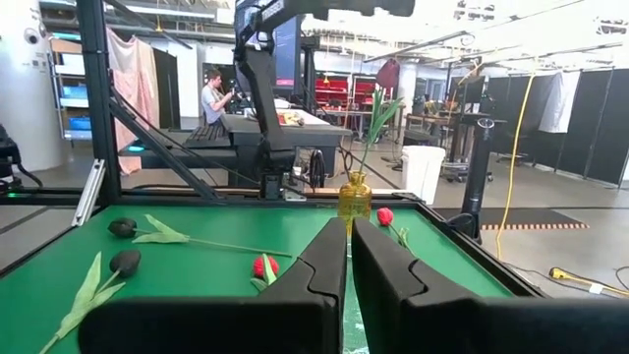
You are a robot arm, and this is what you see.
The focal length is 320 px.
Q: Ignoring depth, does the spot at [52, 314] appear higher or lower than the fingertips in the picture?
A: The spot at [52, 314] is lower in the picture.
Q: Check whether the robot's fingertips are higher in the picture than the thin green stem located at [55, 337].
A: Yes.
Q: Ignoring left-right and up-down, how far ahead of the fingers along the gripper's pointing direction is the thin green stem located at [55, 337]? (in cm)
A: It's 15.4 centimetres.
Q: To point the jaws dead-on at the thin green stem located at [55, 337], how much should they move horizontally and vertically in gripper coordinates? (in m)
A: The sideways and vertical offset from the gripper's axis to the thin green stem located at [55, 337] is 0.287 metres to the left and 0.215 metres down.
